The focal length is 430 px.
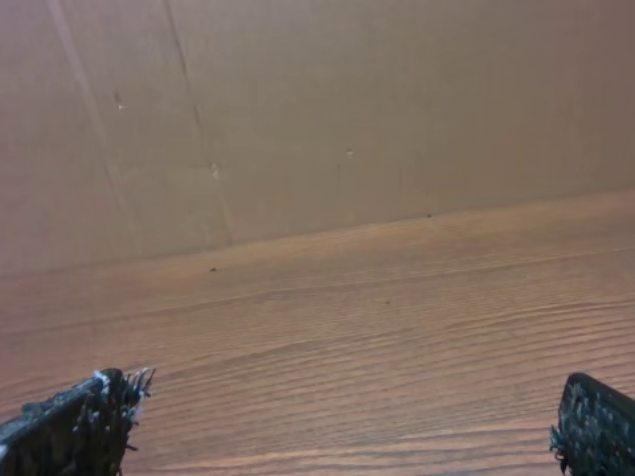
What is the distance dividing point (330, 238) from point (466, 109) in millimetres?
254

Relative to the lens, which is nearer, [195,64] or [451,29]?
[451,29]

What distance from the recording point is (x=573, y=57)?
51.8cm

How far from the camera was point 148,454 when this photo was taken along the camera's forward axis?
1.090ft

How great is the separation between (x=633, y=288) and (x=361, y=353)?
0.858ft

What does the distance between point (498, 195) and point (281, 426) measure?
446 millimetres

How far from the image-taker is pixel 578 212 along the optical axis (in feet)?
1.746

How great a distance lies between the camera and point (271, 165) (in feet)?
1.989

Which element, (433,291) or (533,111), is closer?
(433,291)

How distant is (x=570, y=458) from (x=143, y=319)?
49.8cm

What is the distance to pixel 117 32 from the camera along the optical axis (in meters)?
0.548

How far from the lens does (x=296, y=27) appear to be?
52.9 cm

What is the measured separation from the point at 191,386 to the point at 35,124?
445 mm

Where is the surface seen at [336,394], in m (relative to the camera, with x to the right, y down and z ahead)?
(0.016, 0.126, 0.345)

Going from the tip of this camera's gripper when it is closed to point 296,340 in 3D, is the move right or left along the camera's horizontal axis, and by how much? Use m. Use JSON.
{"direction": "left", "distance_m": 0.027}

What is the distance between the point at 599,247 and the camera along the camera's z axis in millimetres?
448

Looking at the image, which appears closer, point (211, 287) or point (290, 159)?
point (211, 287)

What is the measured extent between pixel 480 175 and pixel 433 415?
1.273ft

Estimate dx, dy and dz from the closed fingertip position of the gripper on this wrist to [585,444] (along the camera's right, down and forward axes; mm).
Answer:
(45, 7, -14)

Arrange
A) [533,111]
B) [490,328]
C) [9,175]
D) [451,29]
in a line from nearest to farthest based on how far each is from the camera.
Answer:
[490,328] < [451,29] < [533,111] < [9,175]

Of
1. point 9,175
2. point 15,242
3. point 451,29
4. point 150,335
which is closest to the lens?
point 150,335

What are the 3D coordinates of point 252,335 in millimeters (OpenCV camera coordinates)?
(-65, 98, 442)

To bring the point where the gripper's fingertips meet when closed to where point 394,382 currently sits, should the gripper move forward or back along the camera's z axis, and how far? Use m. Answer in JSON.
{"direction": "forward", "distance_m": 0.246}

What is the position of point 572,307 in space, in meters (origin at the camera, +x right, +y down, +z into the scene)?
(0.233, 0.064, 0.373)

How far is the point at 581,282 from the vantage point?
1.322 feet

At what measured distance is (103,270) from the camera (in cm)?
66.4

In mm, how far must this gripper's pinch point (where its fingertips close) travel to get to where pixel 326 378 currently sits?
280
